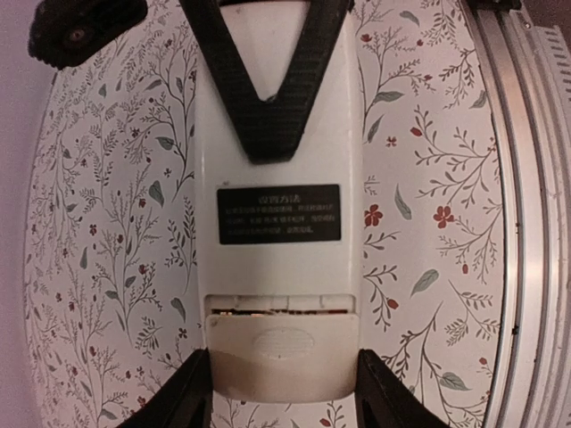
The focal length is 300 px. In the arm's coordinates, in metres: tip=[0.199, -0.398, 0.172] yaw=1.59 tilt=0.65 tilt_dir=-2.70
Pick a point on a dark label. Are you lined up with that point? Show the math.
Dark label: at (296, 213)
Spot straight below the gripper: (283, 366)
Gap right in the picture ≈ 0.007 m
Gap up in the picture ≈ 0.051 m
Picture right, in the arm's axes = (cos(yaw), sin(yaw)) = (cos(1.59), sin(1.59)) = (-0.019, 1.000)
Picture up, in the arm's axes = (-sin(yaw), cos(yaw)) = (-1.000, -0.019)
Move = gap right · picture right + gap up · picture up = 0.007 · (-0.019, 1.000) + 0.051 · (-1.000, -0.019) = (-0.051, 0.006) m
New position = tip + move = (0.199, -0.398) + (-0.051, 0.006) = (0.148, -0.392) m
Distance to move = √((-0.051)² + 0.006²) = 0.051 m
Lined up (within 0.02 m)? 0.051 ≥ 0.02, so no
